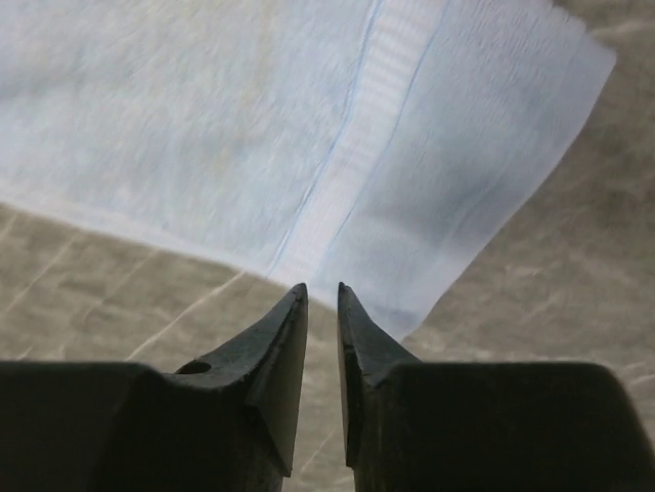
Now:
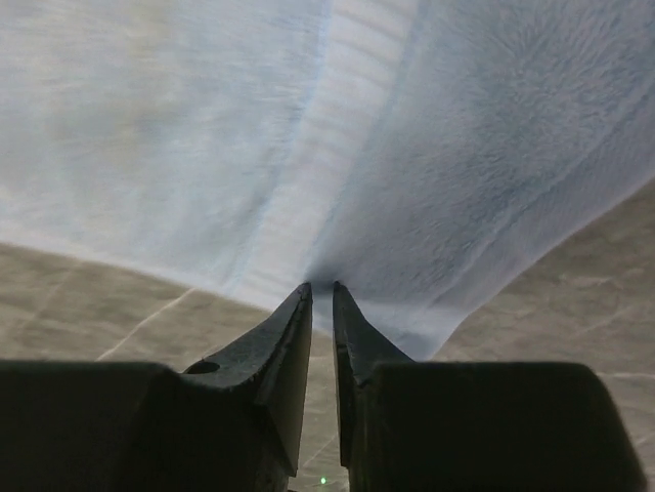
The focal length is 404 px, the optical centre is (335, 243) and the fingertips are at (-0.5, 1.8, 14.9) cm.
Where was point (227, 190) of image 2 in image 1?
[281, 193]
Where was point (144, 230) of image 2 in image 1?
[216, 222]
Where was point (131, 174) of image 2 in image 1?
[219, 181]
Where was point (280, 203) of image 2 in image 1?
[316, 204]
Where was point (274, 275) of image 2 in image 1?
[304, 261]
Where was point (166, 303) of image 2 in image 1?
[212, 290]
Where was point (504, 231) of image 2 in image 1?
[462, 226]
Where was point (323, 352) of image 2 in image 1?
[331, 337]
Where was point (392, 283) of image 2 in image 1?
[389, 270]
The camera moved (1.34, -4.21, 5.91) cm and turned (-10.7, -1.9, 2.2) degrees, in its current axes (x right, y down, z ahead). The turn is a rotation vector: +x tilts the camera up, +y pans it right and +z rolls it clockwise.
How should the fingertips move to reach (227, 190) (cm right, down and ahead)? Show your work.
Match in image 1: (281, 193)
Lens distortion: small
Without the rotation = (281, 193) rotated by (10.7, 1.9, -2.2) degrees = (289, 116)
Parallax in y = 116 − 190 = -74 px
Pixels from centre = 116 − 243 = -127 px
Depth = (focal length × move down − pixels from centre × move ahead) ÷ parallax = (404 × (-4.21) − (-127) × 5.91) ÷ (-74) = (-1700.84 − (-750.57)) ÷ (-74) = -950.27 ÷ (-74) = 12.8 cm
Right of the camera = (x − centre x) × depth ÷ focal length = (227 − 335) × 12.8 ÷ 404 = -3.4 cm
Down from the camera = (y − centre y) × depth ÷ focal length = (190 − 243) × 12.8 ÷ 404 = -1.7 cm
From the fingertips = (right, down, depth) − fingertips = (-3.4, -1.7, 12.8) − (-0.5, 1.8, 14.9) = (-2.9, -3.5, -2.1) cm
Is that point where the fingertips would close? no
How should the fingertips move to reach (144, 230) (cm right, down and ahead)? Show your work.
Match in image 1: (216, 222)
Lens distortion: small
Without the rotation = (216, 222) rotated by (10.7, 1.9, -2.2) degrees = (225, 150)
Parallax in x = 225 − 144 = 81 px
Pixels from centre = 225 − 335 = -110 px
Depth = (focal length × move right − pixels from centre × move ahead) ÷ parallax = (404 × 1.34 − (-110) × 5.91) ÷ 81 = (541.36 − (-650.1)) ÷ 81 = 1191.46 ÷ 81 = 14.7 cm
Right of the camera = (x − centre x) × depth ÷ focal length = (144 − 335) × 14.7 ÷ 404 = -6.9 cm
Down from the camera = (y − centre y) × depth ÷ focal length = (230 − 243) × 14.7 ÷ 404 = -0.5 cm
From the fingertips = (right, down, depth) − fingertips = (-6.9, -0.5, 14.7) − (-0.5, 1.8, 14.9) = (-6.4, -2.3, -0.2) cm
Is that point where the fingertips would close? no
